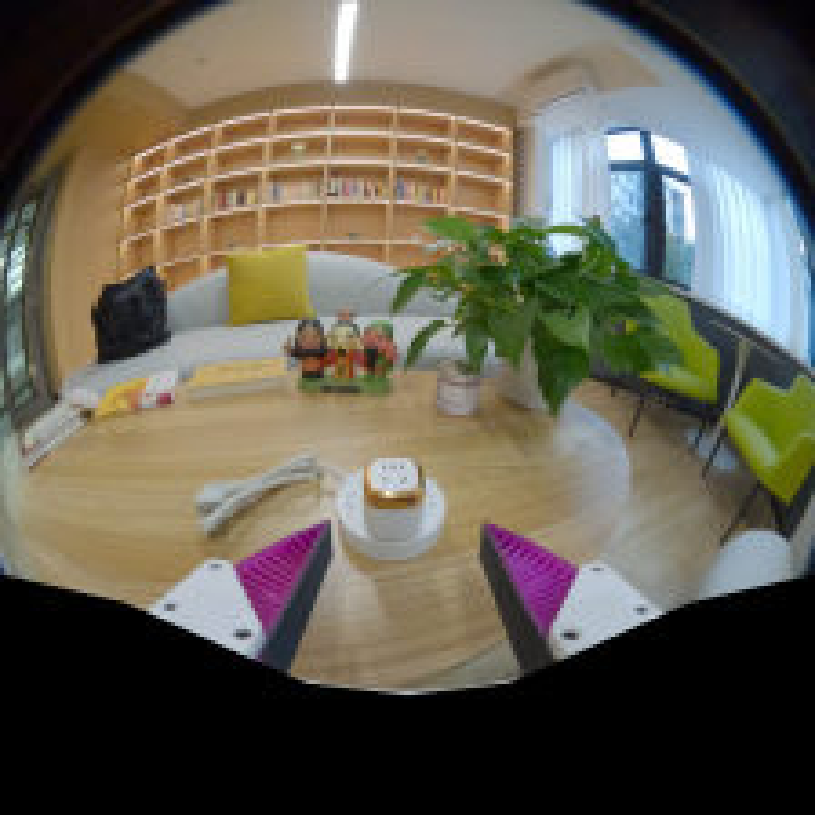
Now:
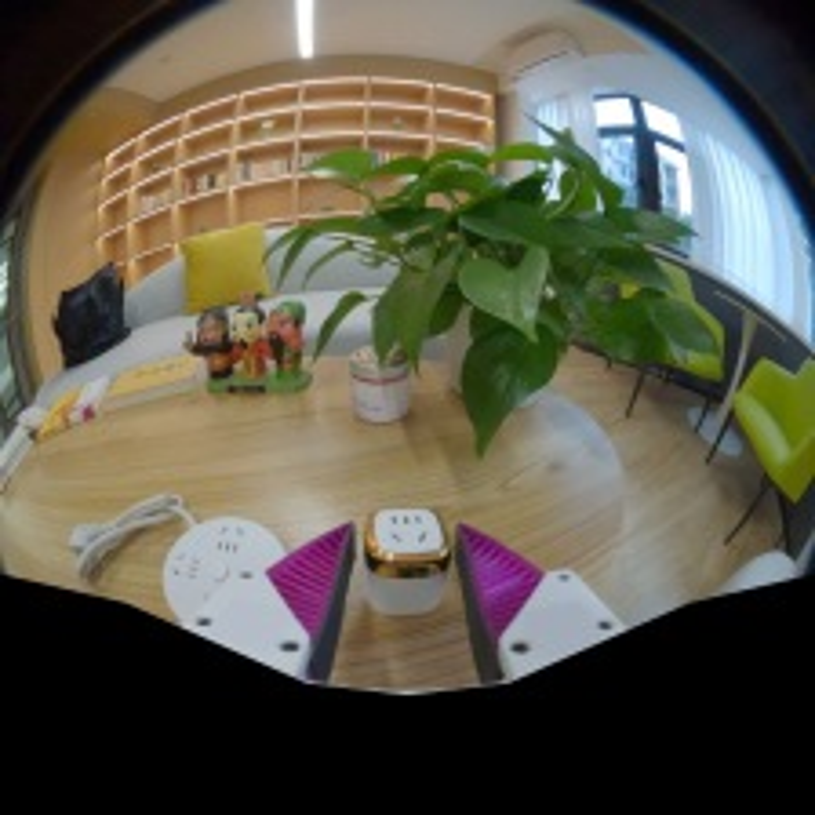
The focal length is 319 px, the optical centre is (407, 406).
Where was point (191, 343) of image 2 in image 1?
[289, 347]
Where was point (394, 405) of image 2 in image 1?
[471, 403]
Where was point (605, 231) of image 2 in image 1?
[616, 291]
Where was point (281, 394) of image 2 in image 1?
[374, 394]
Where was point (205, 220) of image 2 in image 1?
[233, 236]
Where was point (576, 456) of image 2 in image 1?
[595, 441]
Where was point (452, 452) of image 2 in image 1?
[514, 435]
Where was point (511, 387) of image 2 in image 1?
[565, 382]
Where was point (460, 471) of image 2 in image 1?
[521, 446]
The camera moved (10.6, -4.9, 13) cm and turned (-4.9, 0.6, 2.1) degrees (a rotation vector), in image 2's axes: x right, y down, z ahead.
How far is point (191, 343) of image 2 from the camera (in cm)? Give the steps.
Match in image 1: (289, 347)
Lens distortion: too large to triangulate
Depth by eye ~ 38.5 cm
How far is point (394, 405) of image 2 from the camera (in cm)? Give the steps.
Match in image 1: (471, 403)
Lens distortion: small
With the camera's turn undone = (471, 403) rotated by (4.9, -0.6, -2.1) degrees = (467, 373)
Parallax in x = 467 - 394 = 73 px
Pixels from centre = 467 - 407 = 60 px
Depth = (focal length * move right - pixels from centre * move ahead) / parallax = (319 * 10.6 - 60 * 13) / 73 = (3381.4 - 780) / 73 = 2601.4 / 73 = 35.6 cm
